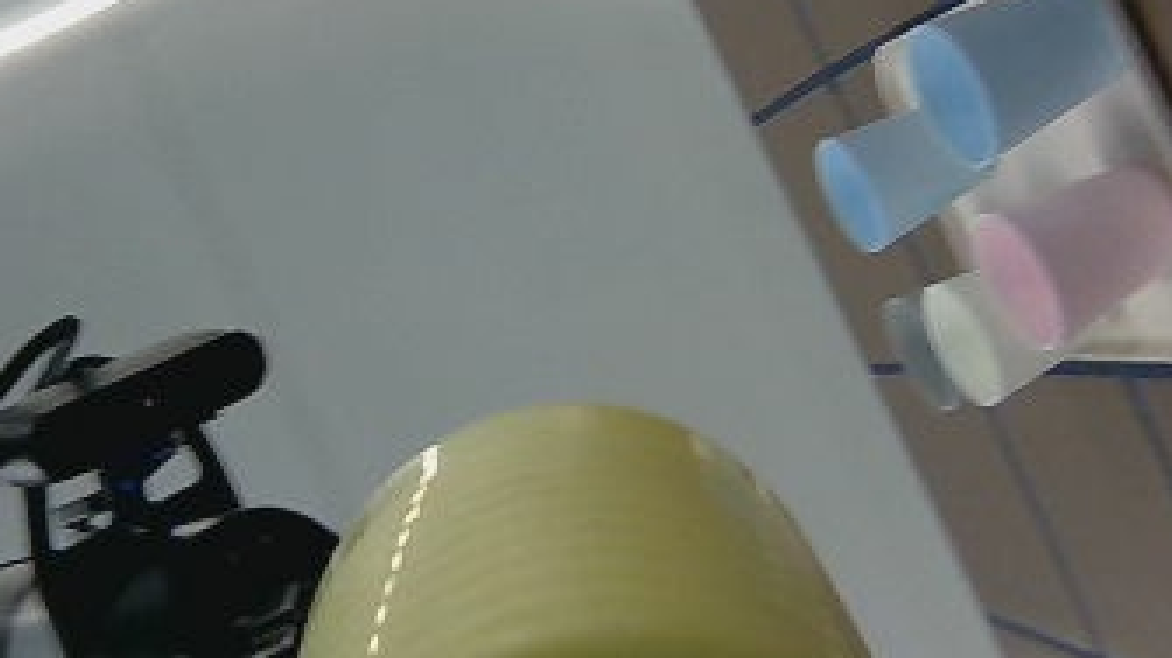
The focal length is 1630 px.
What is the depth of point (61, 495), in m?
0.498
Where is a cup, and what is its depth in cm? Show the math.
Position in the image: (1002, 64)
Edges: (925, 110), (1110, 17)
Size in the image = √((1110 - 925)² + (110 - 17)²) = 207 px
True size ≈ 9.6 cm
Depth = focal length × true size / size in the image = 1630 × 9.6 / 207 = 75.6 cm
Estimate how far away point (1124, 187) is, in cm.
81.5
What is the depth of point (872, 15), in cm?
106.5
